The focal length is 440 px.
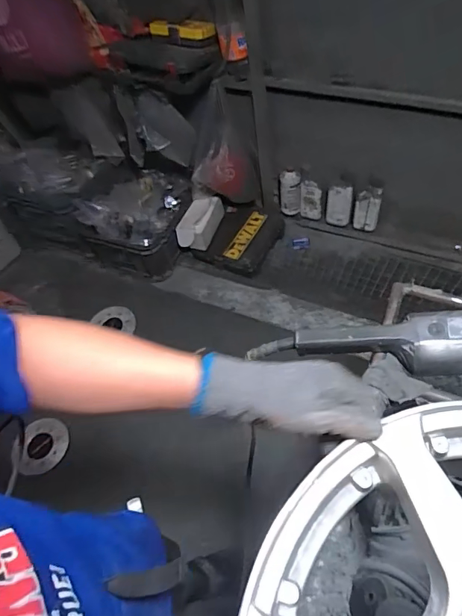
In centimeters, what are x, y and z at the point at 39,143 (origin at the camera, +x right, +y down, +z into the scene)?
(-71.9, -62.5, 174.6)

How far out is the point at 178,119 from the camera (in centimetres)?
149.2

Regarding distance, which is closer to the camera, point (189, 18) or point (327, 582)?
point (327, 582)

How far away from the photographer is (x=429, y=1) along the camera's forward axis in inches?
50.93

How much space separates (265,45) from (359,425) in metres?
1.546

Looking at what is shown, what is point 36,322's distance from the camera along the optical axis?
41.5 centimetres

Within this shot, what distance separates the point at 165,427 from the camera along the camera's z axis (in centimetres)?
137.8

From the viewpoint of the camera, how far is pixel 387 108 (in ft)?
4.297

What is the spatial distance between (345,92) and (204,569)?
139.5 cm

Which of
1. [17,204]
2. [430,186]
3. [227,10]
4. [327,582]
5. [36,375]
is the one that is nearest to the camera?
[36,375]

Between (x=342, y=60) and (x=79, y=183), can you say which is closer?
(x=342, y=60)

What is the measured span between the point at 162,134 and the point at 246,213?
0.426 m

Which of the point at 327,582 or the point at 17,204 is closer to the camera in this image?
the point at 327,582

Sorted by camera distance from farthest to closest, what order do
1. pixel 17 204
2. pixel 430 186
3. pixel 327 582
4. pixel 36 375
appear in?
pixel 17 204 → pixel 430 186 → pixel 327 582 → pixel 36 375

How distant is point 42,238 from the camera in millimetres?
1754

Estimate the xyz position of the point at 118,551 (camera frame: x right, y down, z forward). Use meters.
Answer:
(-0.123, 0.271, 0.495)

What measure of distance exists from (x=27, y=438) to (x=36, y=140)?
3.608ft

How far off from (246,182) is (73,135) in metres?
0.657

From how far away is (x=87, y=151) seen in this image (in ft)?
5.555

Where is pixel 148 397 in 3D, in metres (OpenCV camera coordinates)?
(-0.073, 0.082, 0.406)

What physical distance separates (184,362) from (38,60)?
150.9cm

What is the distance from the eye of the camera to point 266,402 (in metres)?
0.383

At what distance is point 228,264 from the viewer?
1664 millimetres
